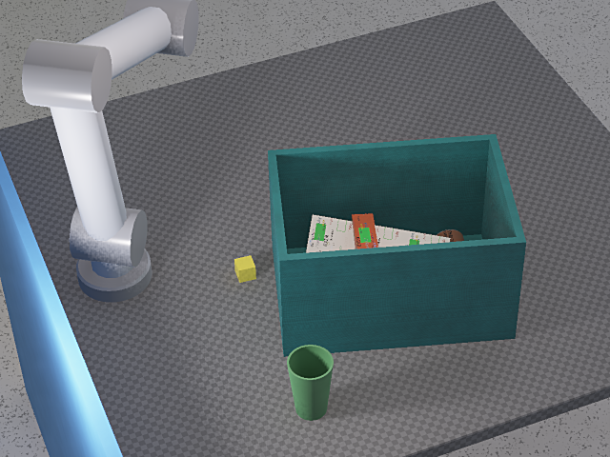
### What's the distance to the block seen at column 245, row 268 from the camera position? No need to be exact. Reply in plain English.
253 centimetres or so.

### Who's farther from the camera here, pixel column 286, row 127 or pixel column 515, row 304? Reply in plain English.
Pixel column 286, row 127 is more distant.

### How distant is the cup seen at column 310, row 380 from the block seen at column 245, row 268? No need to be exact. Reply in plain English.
About 34 centimetres apart.

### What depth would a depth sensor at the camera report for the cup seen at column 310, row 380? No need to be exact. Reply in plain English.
224 centimetres, roughly.

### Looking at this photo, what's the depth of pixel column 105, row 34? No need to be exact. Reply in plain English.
Its depth is about 227 centimetres.

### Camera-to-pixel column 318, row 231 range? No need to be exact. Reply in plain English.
Around 250 centimetres.

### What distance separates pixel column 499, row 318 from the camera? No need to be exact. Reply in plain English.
It's 240 centimetres away.

